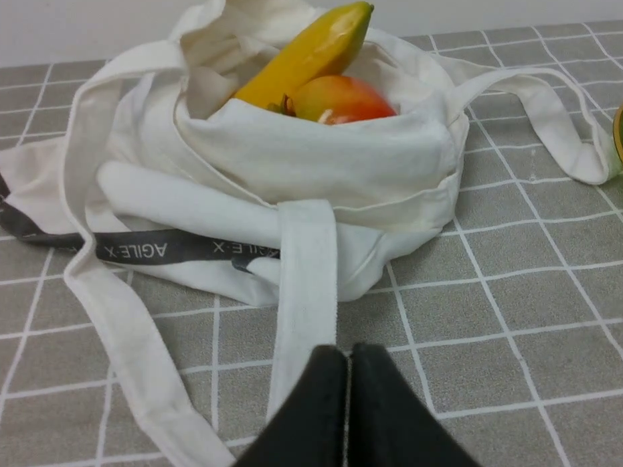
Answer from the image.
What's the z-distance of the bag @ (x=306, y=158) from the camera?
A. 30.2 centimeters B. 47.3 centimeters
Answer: A. 30.2 centimeters
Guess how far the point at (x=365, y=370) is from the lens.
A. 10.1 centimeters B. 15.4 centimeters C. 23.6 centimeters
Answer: A. 10.1 centimeters
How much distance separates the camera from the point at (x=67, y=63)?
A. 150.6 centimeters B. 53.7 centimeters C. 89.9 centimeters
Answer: B. 53.7 centimeters
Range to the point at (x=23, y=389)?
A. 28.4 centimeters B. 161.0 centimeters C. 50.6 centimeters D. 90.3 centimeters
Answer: A. 28.4 centimeters
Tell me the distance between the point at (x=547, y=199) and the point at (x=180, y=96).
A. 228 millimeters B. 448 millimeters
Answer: A. 228 millimeters
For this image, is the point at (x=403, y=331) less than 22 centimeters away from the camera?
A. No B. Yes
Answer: A. No
